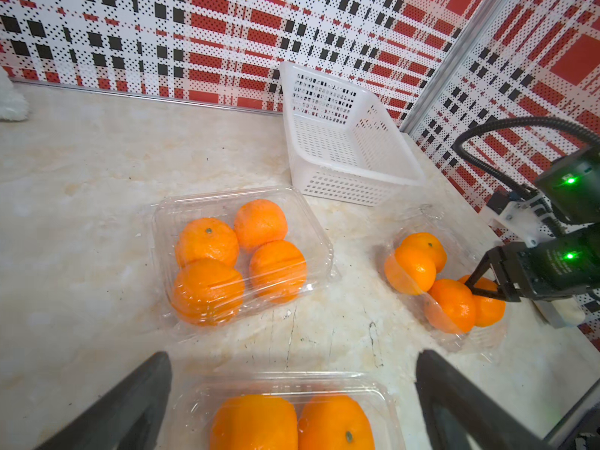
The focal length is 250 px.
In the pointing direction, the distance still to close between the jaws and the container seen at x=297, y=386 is 5 in.
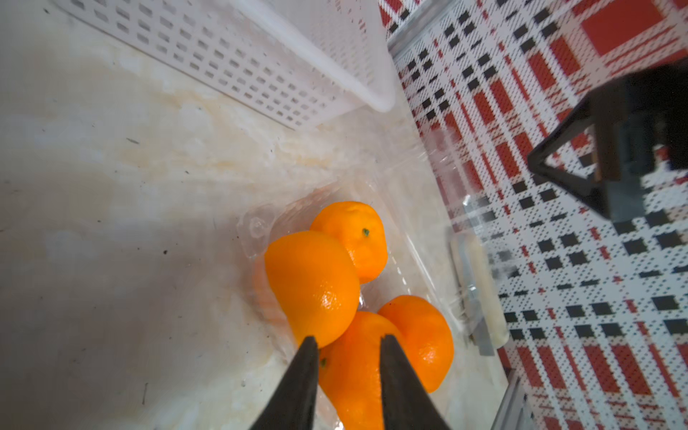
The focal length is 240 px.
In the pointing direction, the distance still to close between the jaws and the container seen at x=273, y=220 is 5 in.
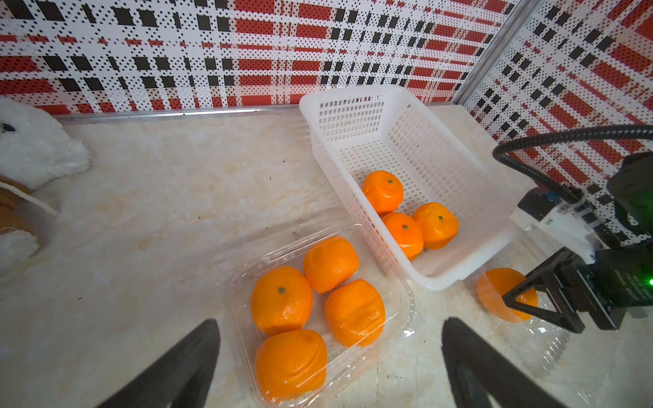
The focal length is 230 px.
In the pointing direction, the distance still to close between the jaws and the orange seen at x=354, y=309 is 5 in.
